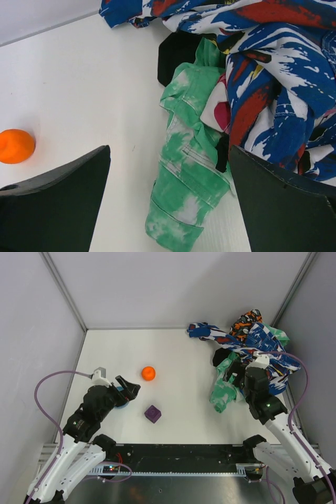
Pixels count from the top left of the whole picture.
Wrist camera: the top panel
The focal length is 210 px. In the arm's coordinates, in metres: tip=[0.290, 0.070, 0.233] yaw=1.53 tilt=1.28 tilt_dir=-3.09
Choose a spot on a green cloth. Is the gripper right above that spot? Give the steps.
Green cloth: pixel (184, 131)
Going straight down, the gripper lands at: (200, 177)
Error right in the image ~ -0.021 m
Error up in the image ~ 0.067 m
Image right, in the arm's axes = (cos(yaw), sin(yaw)) = (cos(1.53), sin(1.53)) = (0.041, 0.999)
Image up, in the arm's axes = (-sin(yaw), cos(yaw)) = (-0.999, 0.041)
Move = error right * image right + error up * image up = -0.021 * (0.041, 0.999) + 0.067 * (-0.999, 0.041) = (-0.068, -0.018) m
Target = tip + move = (0.290, 0.070) + (-0.068, -0.018) = (0.222, 0.052) m
Distance to move = sqrt((-0.068)**2 + (-0.018)**2) = 0.070 m
Lined up (within 0.02 m)? 0.070 >= 0.02, so no
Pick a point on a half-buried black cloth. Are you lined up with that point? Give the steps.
Half-buried black cloth: pixel (176, 55)
Going straight down, the gripper lands at: (200, 177)
Error right in the image ~ -0.035 m
Error up in the image ~ 0.224 m
Image right, in the arm's axes = (cos(yaw), sin(yaw)) = (cos(1.53), sin(1.53)) = (0.041, 0.999)
Image up, in the arm's axes = (-sin(yaw), cos(yaw)) = (-0.999, 0.041)
Move = error right * image right + error up * image up = -0.035 * (0.041, 0.999) + 0.224 * (-0.999, 0.041) = (-0.225, -0.026) m
Target = tip + move = (0.290, 0.070) + (-0.225, -0.026) = (0.065, 0.044) m
Distance to move = sqrt((-0.225)**2 + (-0.026)**2) = 0.226 m
Lined up (within 0.02 m)? 0.226 >= 0.02, so no
